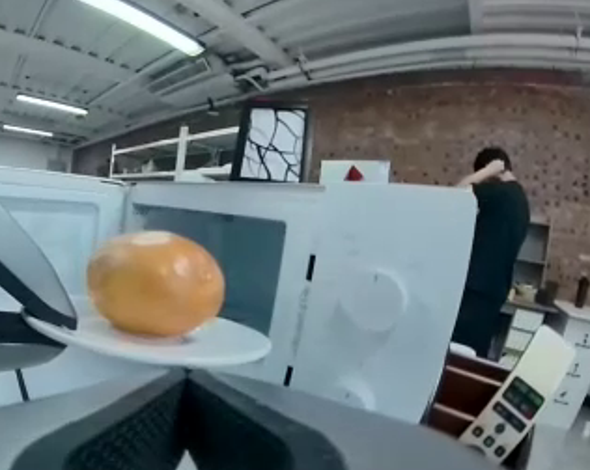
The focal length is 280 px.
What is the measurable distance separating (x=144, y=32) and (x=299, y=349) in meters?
3.132

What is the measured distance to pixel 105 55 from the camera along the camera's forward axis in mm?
2313

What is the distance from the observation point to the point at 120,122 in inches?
135.02

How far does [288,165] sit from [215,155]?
2.741m

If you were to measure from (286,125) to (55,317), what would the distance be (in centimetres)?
38.9

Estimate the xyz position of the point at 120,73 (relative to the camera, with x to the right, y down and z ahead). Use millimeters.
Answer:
(-1947, -1998, 2620)

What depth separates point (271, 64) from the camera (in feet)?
8.603

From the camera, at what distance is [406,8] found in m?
1.952

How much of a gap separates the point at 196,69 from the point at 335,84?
1427mm

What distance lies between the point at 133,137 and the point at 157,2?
7.043 feet

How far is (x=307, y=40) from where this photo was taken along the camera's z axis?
96.79 inches

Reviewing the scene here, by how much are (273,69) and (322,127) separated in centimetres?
77.2

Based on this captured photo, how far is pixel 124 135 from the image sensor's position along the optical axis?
135.40 inches

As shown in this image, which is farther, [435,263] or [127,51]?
[127,51]

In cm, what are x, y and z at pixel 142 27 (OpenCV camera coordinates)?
(-102.6, -162.1, 161.5)

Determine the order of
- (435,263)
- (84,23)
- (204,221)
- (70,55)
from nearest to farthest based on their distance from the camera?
(435,263), (204,221), (84,23), (70,55)

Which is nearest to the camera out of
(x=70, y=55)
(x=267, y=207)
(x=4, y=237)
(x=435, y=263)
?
(x=4, y=237)

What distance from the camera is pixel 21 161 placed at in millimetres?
2780

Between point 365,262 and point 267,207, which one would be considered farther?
point 267,207

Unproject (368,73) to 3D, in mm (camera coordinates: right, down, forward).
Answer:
(730, -1410, 2428)

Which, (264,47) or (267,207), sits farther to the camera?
(264,47)

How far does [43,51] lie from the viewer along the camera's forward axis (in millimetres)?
1909

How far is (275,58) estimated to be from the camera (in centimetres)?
254.1
